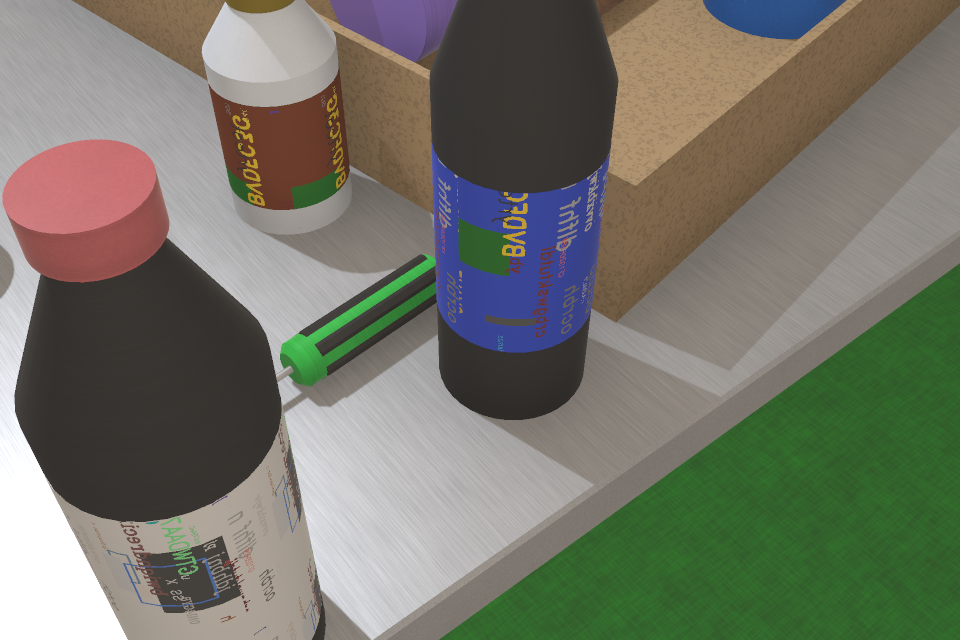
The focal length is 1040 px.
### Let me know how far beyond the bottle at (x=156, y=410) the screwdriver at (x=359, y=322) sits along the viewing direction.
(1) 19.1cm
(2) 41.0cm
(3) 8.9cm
(1)

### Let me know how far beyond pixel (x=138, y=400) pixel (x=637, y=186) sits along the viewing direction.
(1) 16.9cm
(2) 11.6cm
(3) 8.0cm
(1)

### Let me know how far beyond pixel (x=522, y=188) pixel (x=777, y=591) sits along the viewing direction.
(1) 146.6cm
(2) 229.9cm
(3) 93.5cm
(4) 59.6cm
(3)

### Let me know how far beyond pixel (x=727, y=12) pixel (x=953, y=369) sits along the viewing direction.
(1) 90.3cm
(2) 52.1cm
(1)

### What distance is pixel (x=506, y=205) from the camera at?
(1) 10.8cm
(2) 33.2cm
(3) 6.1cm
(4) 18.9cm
(2)

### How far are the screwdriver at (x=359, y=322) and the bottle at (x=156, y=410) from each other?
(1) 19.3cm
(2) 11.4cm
(1)

